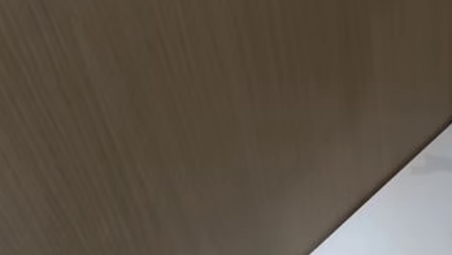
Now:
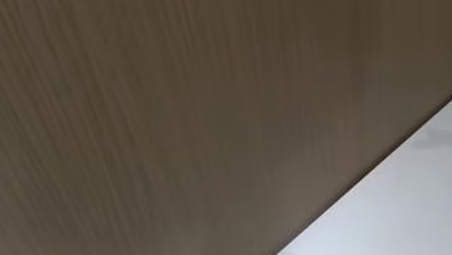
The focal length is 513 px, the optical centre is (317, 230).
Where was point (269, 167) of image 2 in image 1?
[271, 197]
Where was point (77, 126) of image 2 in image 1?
[91, 168]
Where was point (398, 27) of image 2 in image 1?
[391, 61]
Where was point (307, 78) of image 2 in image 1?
[305, 113]
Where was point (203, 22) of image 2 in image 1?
[205, 68]
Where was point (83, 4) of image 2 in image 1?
[96, 59]
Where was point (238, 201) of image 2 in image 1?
[242, 230]
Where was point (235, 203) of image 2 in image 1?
[240, 233]
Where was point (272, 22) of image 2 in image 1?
[270, 64]
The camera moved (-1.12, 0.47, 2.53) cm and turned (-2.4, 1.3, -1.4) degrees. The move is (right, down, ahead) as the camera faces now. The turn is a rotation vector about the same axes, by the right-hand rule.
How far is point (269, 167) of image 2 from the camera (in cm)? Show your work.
Match in image 1: (271, 197)
Lens distortion: small
Without the rotation = (271, 197) rotated by (2.4, -1.3, 1.4) degrees = (260, 174)
Parallax in x = 260 - 269 = -9 px, too small to triangulate
Estimated depth ~ 50.9 cm
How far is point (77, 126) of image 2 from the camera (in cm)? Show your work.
Match in image 1: (91, 168)
Lens distortion: small
Without the rotation = (91, 168) rotated by (2.4, -1.3, 1.4) degrees = (77, 140)
Parallax in y = 140 - 126 = 14 px
Pixels from centre = 140 - 230 = -90 px
Depth = (focal length * move down - pixels from centre * move ahead) / parallax = (513 * 0.47 - (-90) * 2.53) / 14 = (241.11 - (-227.7)) / 14 = 468.81 / 14 = 33.5 cm
